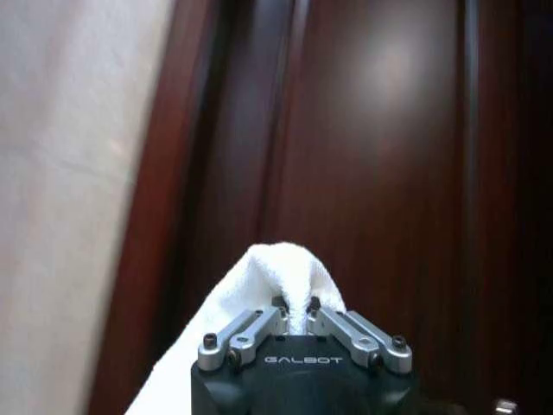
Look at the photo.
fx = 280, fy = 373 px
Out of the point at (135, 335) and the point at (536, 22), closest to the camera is the point at (135, 335).
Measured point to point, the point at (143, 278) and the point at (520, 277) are 0.703 metres apart.
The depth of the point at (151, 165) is 0.475 metres.
